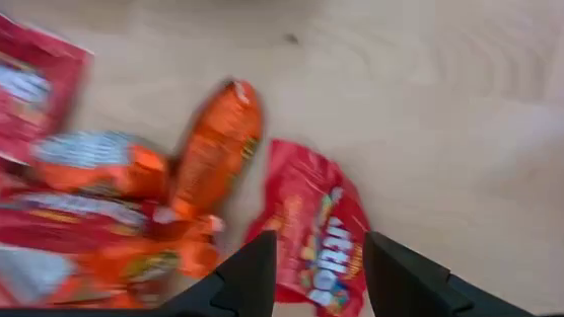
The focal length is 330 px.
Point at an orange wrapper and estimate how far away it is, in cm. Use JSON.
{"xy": [226, 131], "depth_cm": 15.7}
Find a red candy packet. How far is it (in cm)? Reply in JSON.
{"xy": [312, 212], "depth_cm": 15.4}
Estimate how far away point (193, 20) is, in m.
0.174
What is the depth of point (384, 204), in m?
0.161
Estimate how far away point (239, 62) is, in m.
0.171
